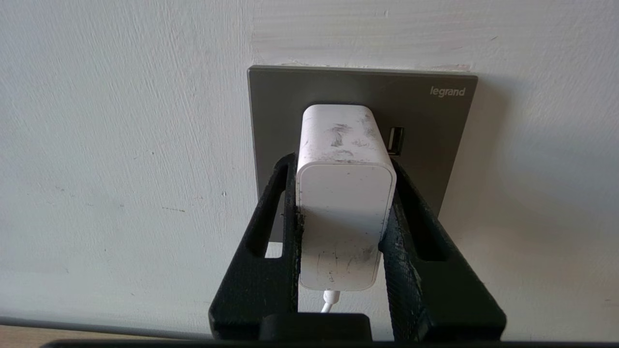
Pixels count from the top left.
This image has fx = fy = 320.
**Question:** How long is the white adapter at (344, 194) please? Use a full sentence.
**Answer:** The real-world length of the white adapter at (344, 194) comes to approximately 7.2 cm.

**Question:** Hey, how wide's the white adapter at (344, 194)? Use a full sentence.
**Answer:** The estimated width of the white adapter at (344, 194) is 2.9 cm.

**Question:** The dark grey wall socket at (435, 135) is how far from the camera? Use a full sentence.
**Answer:** The estimated depth of the dark grey wall socket at (435, 135) from the camera is 13.4 cm.

